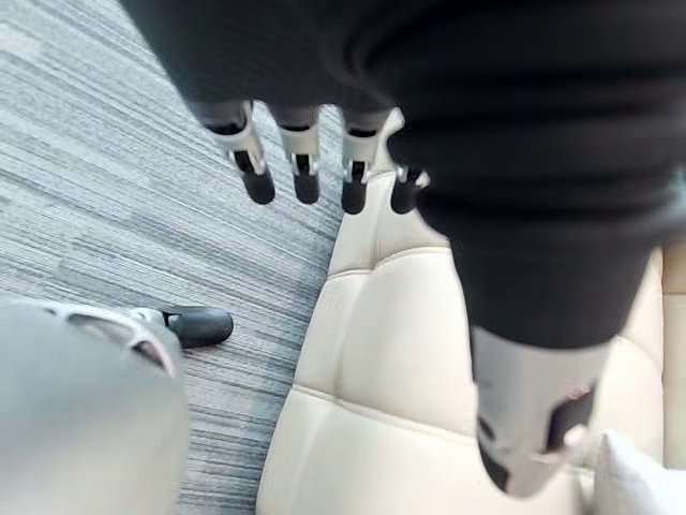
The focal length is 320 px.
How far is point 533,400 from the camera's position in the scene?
70 mm

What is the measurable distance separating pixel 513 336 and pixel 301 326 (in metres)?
0.553

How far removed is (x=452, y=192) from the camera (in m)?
0.058

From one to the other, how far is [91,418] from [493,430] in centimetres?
19.2

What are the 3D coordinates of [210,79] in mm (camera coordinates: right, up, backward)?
(-32, 42, -73)

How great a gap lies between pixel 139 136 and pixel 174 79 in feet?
1.765

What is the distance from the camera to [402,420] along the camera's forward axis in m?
0.299

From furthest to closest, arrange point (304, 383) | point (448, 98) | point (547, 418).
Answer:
point (304, 383) → point (547, 418) → point (448, 98)

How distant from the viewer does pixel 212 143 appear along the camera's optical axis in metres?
0.560

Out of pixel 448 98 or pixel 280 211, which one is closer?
pixel 448 98

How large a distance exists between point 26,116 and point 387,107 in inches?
24.50

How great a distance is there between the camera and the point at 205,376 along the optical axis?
1.664ft

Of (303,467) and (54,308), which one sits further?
(303,467)

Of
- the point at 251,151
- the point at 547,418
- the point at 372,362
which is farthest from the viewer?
the point at 372,362

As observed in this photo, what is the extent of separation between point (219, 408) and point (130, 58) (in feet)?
1.888

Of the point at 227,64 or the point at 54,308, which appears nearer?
the point at 227,64

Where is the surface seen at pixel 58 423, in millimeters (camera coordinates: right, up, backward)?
(-139, -74, -153)

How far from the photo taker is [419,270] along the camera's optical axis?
0.360 meters

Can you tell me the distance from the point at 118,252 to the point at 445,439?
0.491m

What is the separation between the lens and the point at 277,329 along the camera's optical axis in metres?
0.570

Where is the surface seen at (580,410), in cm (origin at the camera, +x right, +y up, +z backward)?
(4.9, -3.1, -7.0)

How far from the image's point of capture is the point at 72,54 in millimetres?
480

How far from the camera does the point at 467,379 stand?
0.287m
